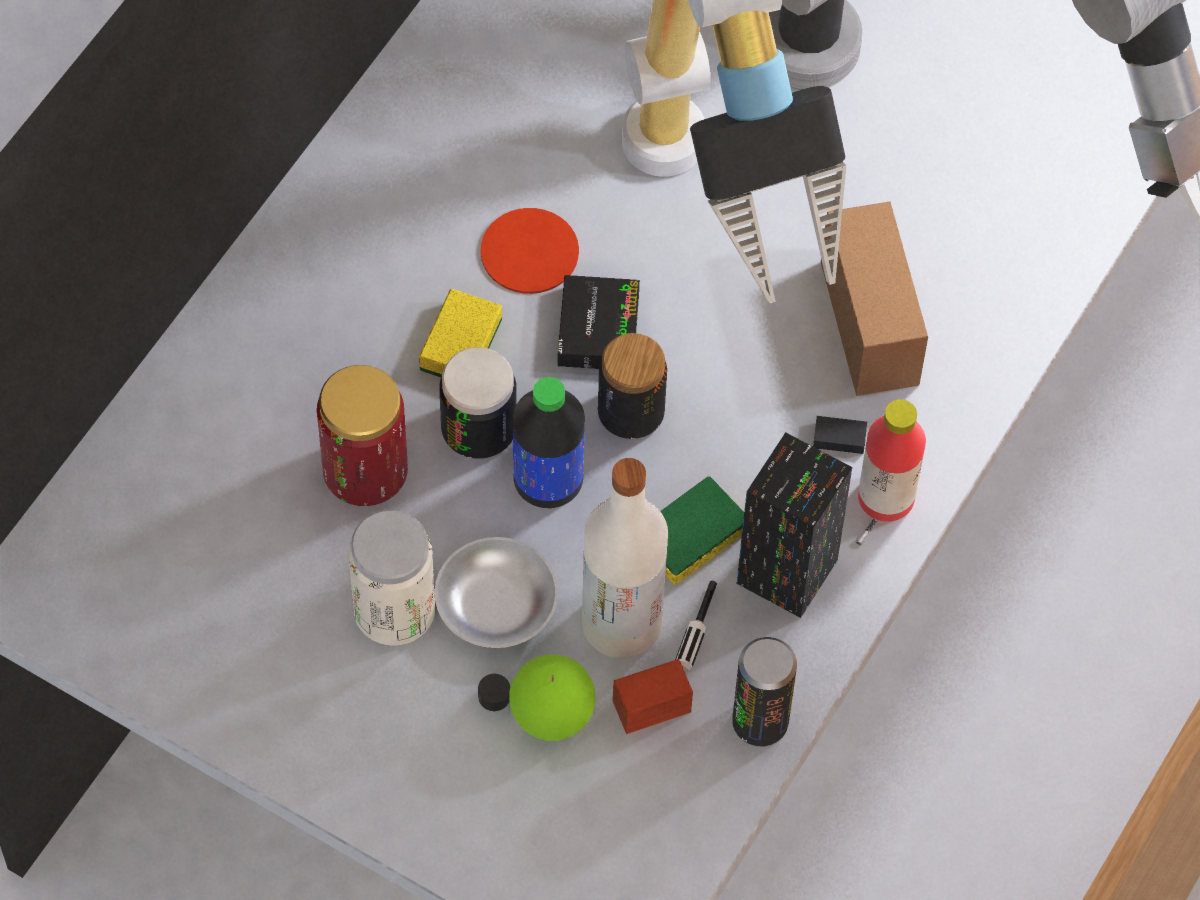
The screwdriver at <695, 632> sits 3.55 m from the camera.
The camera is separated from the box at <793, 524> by 3.43 m.
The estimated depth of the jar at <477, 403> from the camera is 3.57 m.
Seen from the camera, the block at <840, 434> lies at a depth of 3.65 m.
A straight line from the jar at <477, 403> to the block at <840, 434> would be 0.36 m long.
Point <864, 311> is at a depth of 3.63 m.
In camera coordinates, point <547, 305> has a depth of 3.74 m.
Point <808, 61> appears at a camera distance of 3.84 m.
